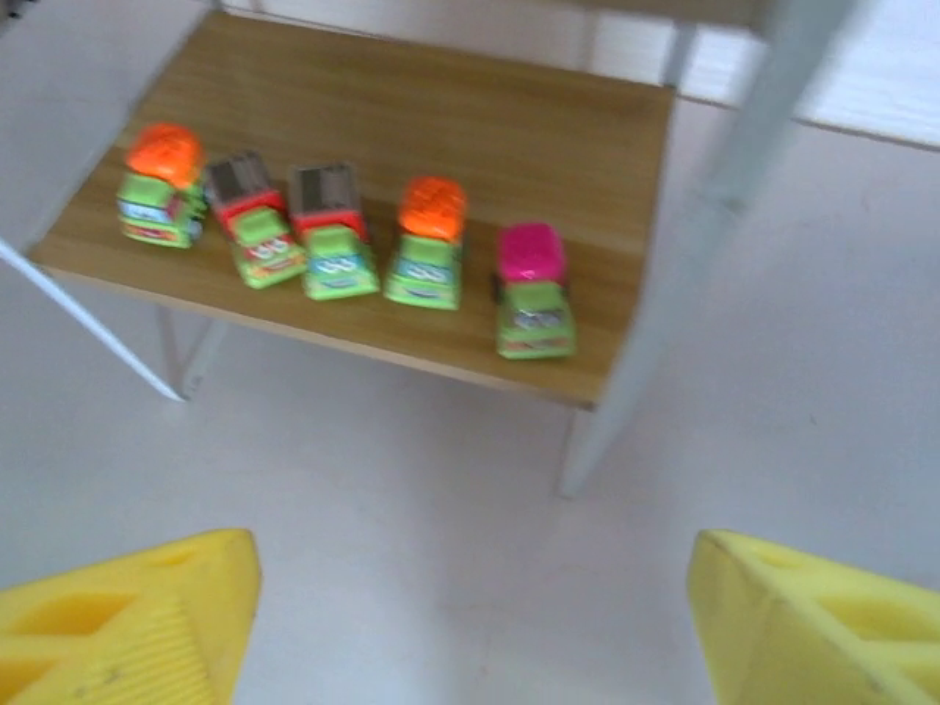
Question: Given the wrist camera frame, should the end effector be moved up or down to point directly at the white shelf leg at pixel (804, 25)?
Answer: Up

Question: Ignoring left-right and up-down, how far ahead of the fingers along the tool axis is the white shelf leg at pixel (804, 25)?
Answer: 3.6 centimetres

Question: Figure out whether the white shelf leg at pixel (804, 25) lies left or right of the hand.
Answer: Right

